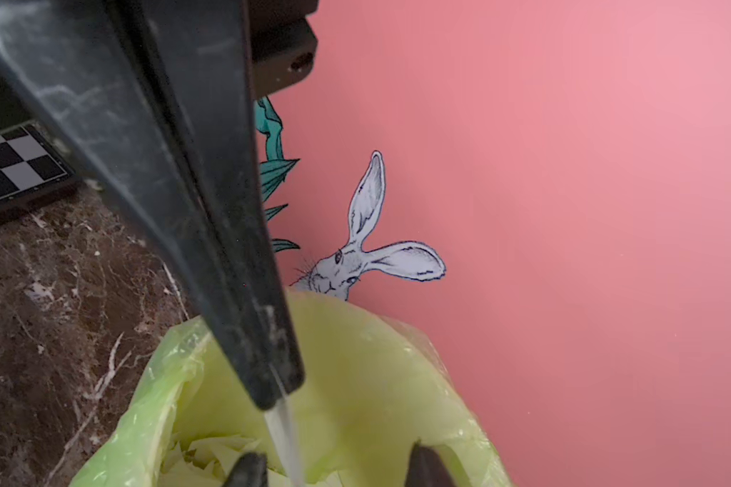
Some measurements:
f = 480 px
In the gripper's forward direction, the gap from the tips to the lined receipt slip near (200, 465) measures 7.7 in.
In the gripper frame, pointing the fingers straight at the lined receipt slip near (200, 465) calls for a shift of 4.2 in left and 10.5 in down.
